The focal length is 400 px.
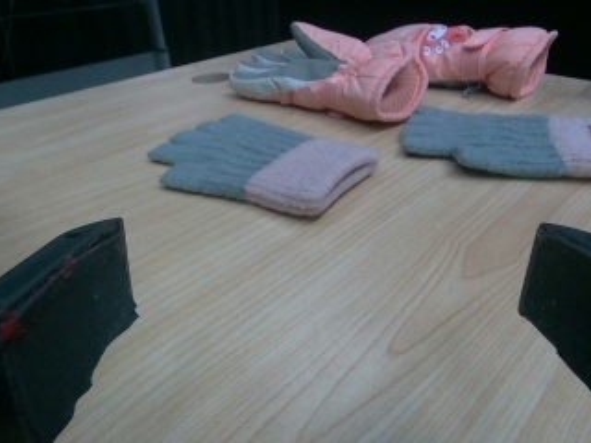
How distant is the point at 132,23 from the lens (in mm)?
1492

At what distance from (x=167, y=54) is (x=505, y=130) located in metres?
1.58

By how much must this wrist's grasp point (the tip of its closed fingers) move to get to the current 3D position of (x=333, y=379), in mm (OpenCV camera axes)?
(6, 51, 32)

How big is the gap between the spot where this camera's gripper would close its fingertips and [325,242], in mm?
100

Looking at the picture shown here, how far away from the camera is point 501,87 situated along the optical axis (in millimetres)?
379

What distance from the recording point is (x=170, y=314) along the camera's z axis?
6.79 inches

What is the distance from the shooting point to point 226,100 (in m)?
0.41

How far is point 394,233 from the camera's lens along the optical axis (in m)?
0.22

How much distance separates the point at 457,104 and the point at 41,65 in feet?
4.96

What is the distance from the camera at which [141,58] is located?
155.2 cm

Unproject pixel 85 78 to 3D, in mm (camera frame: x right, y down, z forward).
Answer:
(-776, -530, 1454)

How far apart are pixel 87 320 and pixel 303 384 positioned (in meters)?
0.09

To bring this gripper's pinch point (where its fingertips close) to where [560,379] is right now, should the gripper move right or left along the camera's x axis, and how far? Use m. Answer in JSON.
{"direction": "right", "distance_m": 0.086}

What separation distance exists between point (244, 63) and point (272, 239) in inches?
10.99

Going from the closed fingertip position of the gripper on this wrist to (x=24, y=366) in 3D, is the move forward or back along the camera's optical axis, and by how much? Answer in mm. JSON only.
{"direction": "back", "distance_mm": 56}

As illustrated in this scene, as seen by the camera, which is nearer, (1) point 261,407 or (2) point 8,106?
(1) point 261,407

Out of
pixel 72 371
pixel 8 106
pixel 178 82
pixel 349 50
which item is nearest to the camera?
pixel 72 371

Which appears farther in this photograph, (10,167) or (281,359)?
(10,167)

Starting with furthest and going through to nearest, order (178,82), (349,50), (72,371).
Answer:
(178,82), (349,50), (72,371)

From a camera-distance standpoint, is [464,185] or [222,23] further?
[222,23]

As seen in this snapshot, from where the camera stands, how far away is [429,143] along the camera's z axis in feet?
0.96

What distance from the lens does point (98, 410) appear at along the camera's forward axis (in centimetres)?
13.6

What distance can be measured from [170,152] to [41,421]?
0.25 m

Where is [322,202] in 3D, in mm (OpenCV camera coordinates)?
(15, -11, 228)

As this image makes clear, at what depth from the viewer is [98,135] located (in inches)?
13.63

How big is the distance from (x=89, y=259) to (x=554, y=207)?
9.76 inches

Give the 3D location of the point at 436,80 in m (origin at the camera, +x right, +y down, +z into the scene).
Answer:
(0.145, -0.145, 0.412)
